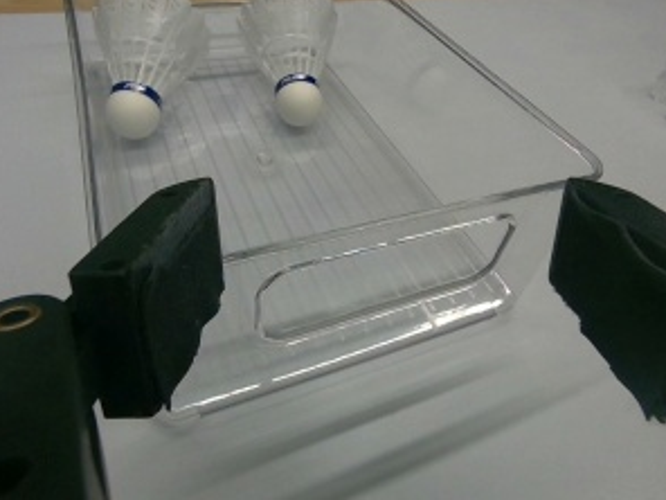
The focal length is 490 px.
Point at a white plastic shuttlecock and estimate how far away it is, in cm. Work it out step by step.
Location: (149, 23)
Endpoints: (106, 62), (204, 50)
Span in the image = sqrt((204 - 106)^2 + (62 - 50)^2) = 99 px
Actual span: about 5.3 cm
Depth = focal length * actual span / span in the image = 490 * 5.3 / 99 = 26.2 cm
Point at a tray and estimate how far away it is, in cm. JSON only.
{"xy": [383, 203], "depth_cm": 25.2}
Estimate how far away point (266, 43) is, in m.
0.282
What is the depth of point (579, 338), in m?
0.209
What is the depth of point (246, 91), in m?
0.315
